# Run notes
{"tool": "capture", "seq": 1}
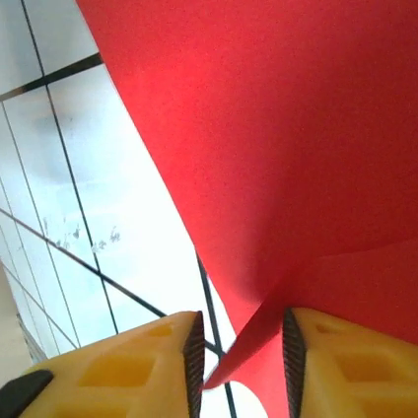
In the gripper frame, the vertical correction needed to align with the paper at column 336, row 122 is 0.051 m up.
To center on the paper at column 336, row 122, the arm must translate right.
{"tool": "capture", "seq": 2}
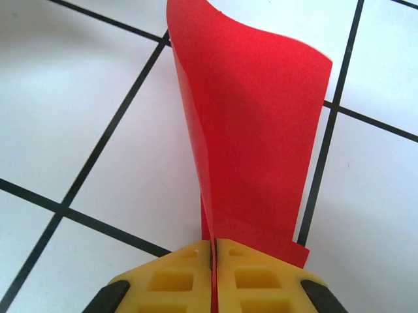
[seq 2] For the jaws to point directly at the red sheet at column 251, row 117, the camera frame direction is up.
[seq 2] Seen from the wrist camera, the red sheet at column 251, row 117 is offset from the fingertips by 0.019 m right.
